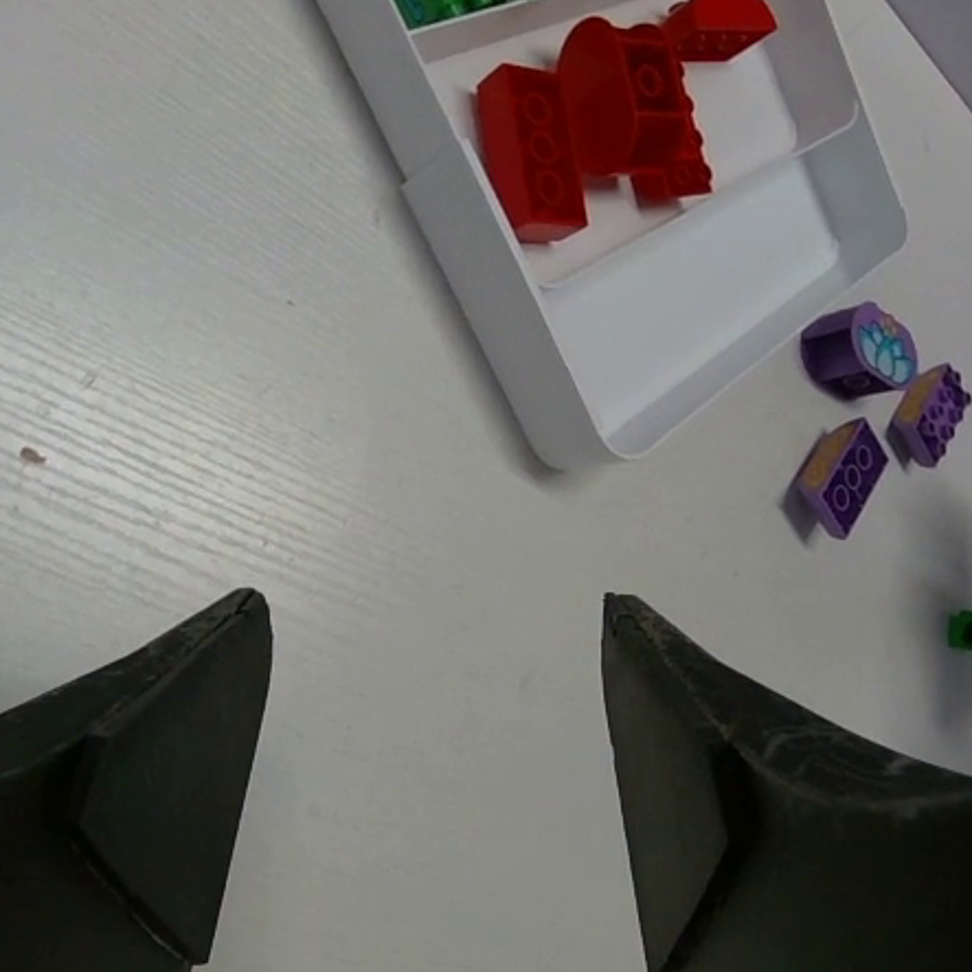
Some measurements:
**Question:** Could the gripper sweep through the whole right half of the photo and hit the round purple lego at pixel x=861, y=345?
**Answer:** yes

**Question:** To drag the round purple lego at pixel x=861, y=345 away from the red legos, should I pull it leftward in the picture?
**Answer:** no

**Question:** Comparing closeness to the camera, which of these claims is accurate: the red legos is nearer or the green lego at pixel x=964, y=626 is nearer?
**Answer:** the red legos is nearer

**Question:** Would a line sliding down from the top of the photo reach the round purple lego at pixel x=861, y=345 before the red legos?
**Answer:** no

**Question:** With a dark bar growing down from the image's top, would the green lego at pixel x=964, y=626 stay uncovered longer than the red legos?
**Answer:** yes

**Question:** In the camera's view, should the gripper head left or right to get from the red legos to the green lego at pixel x=964, y=626?
**Answer:** right

